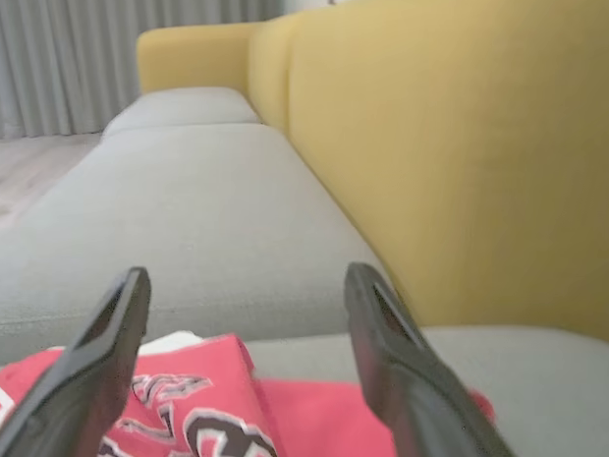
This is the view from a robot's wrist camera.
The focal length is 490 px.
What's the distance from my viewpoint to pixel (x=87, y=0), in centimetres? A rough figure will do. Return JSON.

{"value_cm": 310}

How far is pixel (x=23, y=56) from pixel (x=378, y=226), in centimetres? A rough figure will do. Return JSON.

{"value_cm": 336}

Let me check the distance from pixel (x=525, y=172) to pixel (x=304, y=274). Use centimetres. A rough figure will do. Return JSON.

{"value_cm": 25}

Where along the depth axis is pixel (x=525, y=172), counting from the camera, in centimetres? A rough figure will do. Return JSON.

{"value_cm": 48}

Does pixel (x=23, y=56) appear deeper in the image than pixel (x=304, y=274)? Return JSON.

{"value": true}

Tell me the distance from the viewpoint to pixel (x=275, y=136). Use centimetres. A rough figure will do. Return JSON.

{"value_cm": 129}

